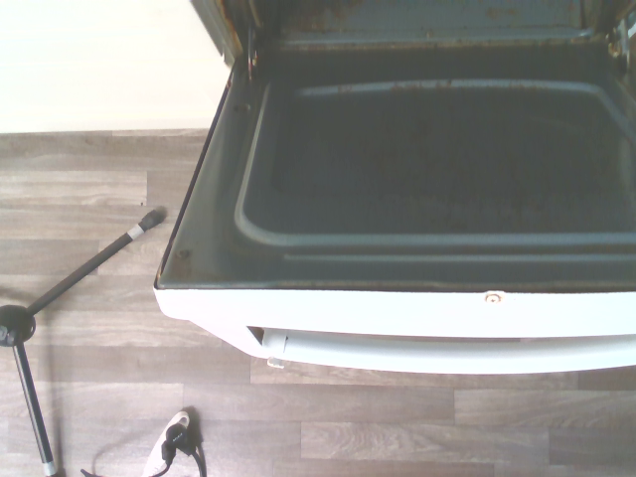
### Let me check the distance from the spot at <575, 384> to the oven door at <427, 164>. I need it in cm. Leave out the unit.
77.8

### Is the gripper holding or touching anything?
No gripper is visible in the photo, and nothing can be seen being held.

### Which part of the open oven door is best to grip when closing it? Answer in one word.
Handle

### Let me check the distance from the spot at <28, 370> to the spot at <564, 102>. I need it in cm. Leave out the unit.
99.6

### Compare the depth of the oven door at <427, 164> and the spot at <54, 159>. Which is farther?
spot at <54, 159>

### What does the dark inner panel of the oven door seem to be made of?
Dark coated metal

